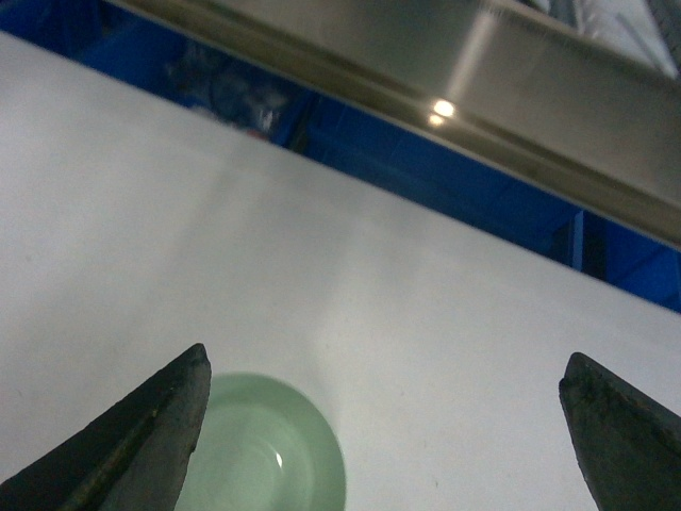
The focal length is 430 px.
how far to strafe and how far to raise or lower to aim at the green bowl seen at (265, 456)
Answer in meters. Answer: 0.063 m to the left, 0.170 m down
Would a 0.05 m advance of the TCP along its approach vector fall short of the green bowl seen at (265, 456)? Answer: Yes
